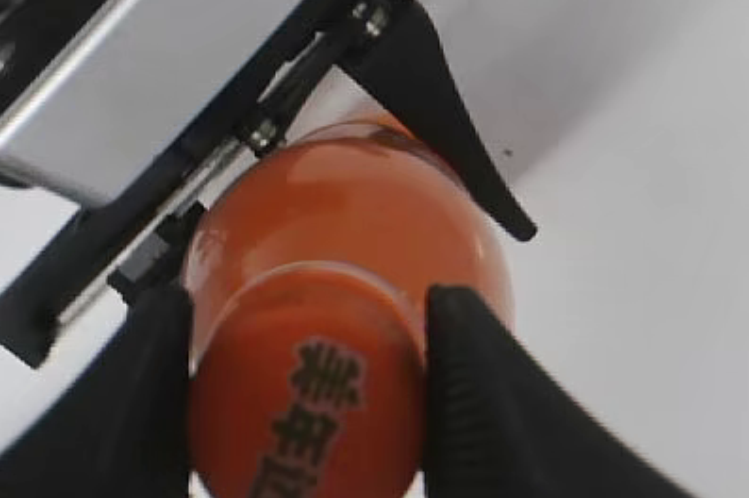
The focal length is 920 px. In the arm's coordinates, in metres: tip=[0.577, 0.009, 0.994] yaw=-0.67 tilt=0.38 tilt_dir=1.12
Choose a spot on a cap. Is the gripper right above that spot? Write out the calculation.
Cap: at (308, 406)
Spot straight below the gripper: (311, 360)
Gap right in the picture ~ 0.001 m
Gap up in the picture ~ 0.000 m
Picture right, in the arm's axes = (cos(yaw), sin(yaw)) = (cos(-0.67), sin(-0.67)) = (0.784, -0.621)
Picture up, in the arm's axes = (-sin(yaw), cos(yaw)) = (0.621, 0.784)
Move = gap right * picture right + gap up * picture up = 0.001 * (0.784, -0.621) + 0.000 * (0.621, 0.784) = (0.001, -0.001) m
Target = tip + move = (0.577, 0.009) + (0.001, -0.001) = (0.578, 0.008) m
Length of the move = sqrt(0.001**2 + (-0.001)**2) = 0.001 m
Lined up (within 0.02 m)? 0.001 < 0.02, so yes
